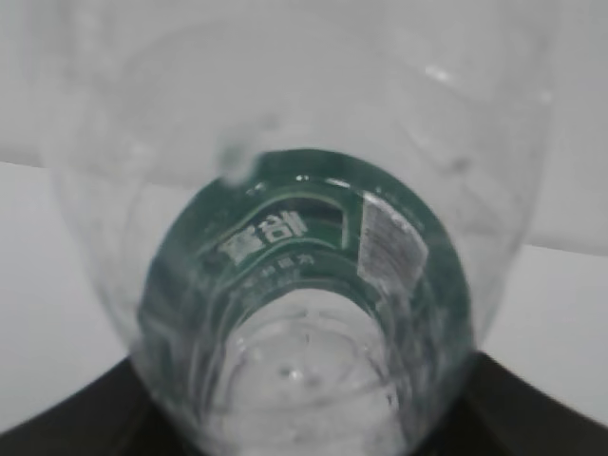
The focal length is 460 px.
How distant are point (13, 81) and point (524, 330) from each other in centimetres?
42.8

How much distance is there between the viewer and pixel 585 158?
384 mm

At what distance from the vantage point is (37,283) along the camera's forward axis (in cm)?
29.4

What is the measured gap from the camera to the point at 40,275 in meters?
0.30

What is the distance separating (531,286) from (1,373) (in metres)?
0.34

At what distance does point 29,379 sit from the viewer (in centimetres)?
23.6

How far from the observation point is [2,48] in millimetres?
369

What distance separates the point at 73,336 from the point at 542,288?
1.047ft

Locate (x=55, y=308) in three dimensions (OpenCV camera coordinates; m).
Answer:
(-0.148, 0.058, 0.278)

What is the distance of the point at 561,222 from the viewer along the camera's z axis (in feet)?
1.36

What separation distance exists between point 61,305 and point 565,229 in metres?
0.40

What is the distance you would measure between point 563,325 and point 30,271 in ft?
1.16

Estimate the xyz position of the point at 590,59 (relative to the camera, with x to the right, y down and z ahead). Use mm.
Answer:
(212, -113, 350)

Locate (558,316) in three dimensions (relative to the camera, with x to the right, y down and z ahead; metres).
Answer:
(0.174, 0.073, 0.324)

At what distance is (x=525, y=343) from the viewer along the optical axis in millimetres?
298

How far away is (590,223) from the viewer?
41.1 centimetres

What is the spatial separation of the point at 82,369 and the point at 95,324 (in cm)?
3.2

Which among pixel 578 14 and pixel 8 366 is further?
pixel 578 14

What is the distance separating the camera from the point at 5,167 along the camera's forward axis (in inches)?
16.10
